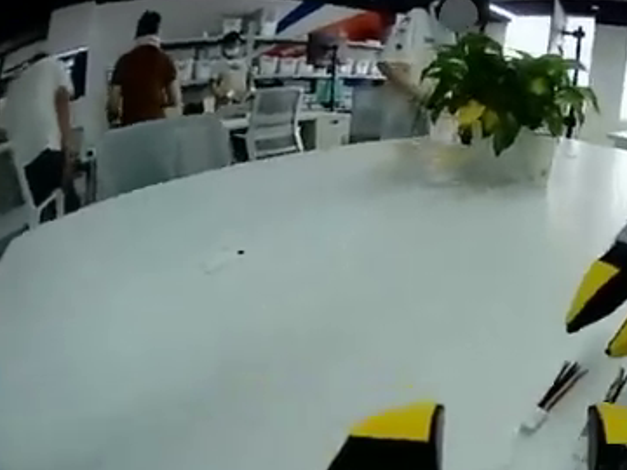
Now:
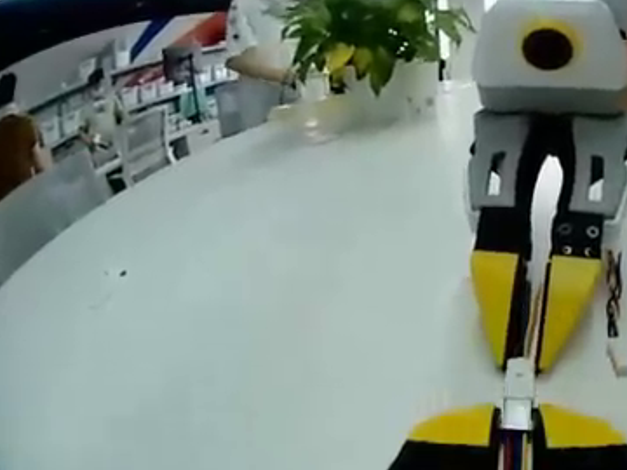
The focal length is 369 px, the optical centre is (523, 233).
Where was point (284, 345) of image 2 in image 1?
[364, 358]
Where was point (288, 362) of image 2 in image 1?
[363, 371]
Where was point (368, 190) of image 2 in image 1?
[465, 250]
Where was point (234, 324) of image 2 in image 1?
[330, 329]
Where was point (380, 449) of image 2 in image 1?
hidden
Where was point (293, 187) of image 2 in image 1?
[404, 224]
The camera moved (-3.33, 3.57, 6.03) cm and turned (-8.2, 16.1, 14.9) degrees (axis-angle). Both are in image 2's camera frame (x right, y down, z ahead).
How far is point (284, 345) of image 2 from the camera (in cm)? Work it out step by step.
Match in image 1: (364, 358)
Lens distortion: too large to triangulate
Depth by eye: about 15.2 cm
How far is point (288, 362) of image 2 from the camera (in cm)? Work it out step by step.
Match in image 1: (363, 371)
Lens distortion: too large to triangulate
Depth by eye: about 14.2 cm
